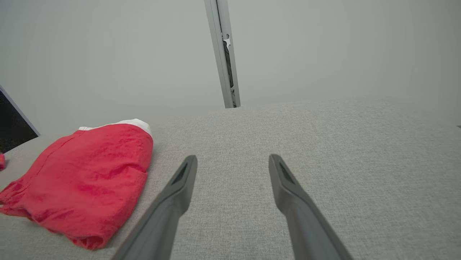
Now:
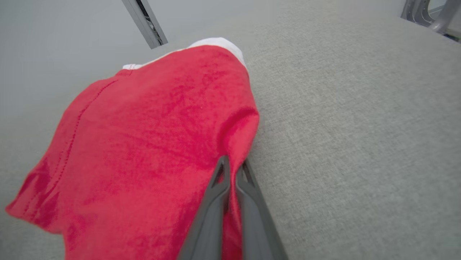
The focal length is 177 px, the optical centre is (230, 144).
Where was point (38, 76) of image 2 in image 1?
[126, 95]
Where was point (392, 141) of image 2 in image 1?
out of view
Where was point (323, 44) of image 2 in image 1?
[421, 161]
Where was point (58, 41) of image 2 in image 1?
[153, 75]
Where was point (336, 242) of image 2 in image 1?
out of view
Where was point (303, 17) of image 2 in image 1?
[392, 123]
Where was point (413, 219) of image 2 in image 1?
out of view
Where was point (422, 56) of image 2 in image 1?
out of view
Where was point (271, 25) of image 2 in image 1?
[360, 123]
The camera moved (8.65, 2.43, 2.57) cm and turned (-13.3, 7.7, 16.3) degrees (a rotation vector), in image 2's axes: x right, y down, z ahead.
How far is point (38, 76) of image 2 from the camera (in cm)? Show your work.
Match in image 1: (126, 95)
Lens distortion: too large to triangulate
Depth ≈ 58.3 cm
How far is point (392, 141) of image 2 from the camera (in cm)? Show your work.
Match in image 1: out of view, so can't triangulate
Depth ≈ 11.7 cm
